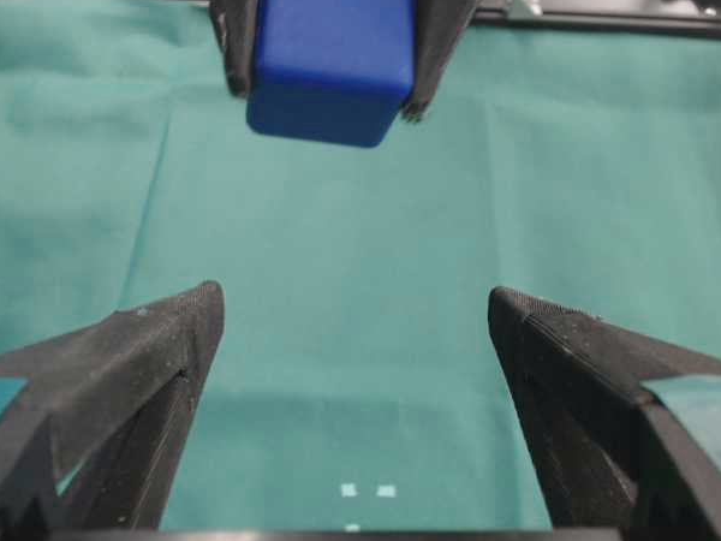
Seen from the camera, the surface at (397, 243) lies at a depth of 513 millimeters.
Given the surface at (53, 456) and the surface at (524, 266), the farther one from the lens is the surface at (524, 266).
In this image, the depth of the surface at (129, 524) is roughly 121 millimeters.
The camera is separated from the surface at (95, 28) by 616 millimeters.
